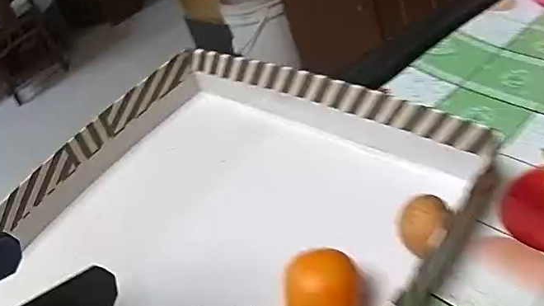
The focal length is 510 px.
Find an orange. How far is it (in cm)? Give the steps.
Position in the image: (325, 288)
Opposite edges: (285, 291), (362, 291)
Apparent size = 362 − 285 = 77 px
Physical size ≈ 3.0 cm
Depth = focal length × physical size / apparent size = 510 × 3.0 / 77 = 19.9 cm
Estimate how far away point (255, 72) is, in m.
0.308
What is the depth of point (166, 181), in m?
0.297
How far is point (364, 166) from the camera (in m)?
0.275
